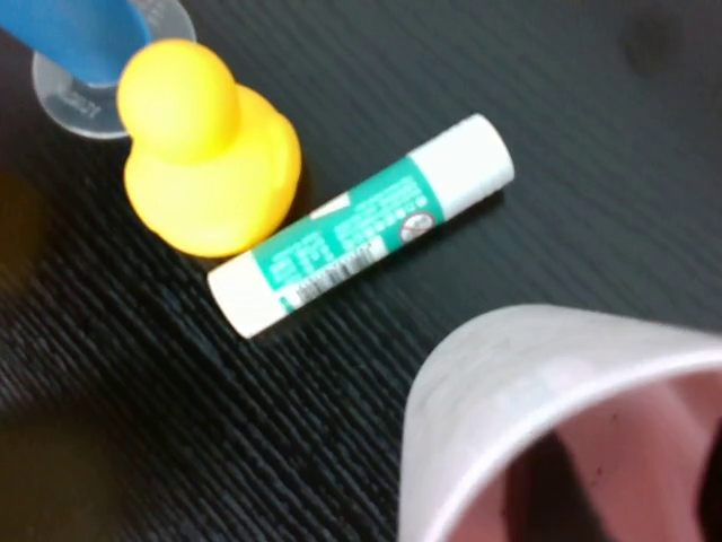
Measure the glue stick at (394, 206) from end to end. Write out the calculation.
Actual span ≈ 9.2 cm
Opposite edges: (221, 310), (502, 142)
Span in pixels = √((502 − 221)² + (310 − 142)²) = 327 px
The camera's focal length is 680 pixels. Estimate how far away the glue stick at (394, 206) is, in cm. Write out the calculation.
Depth = focal length × actual span / span in pixels = 680 × 9.2 / 327 = 19.1 cm
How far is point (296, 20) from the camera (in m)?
0.22
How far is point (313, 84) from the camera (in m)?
0.22
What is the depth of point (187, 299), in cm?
20.9
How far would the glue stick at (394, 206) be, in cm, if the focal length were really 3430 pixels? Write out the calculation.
Depth = focal length × actual span / span in pixels = 3430 × 9.2 / 327 = 96.5 cm
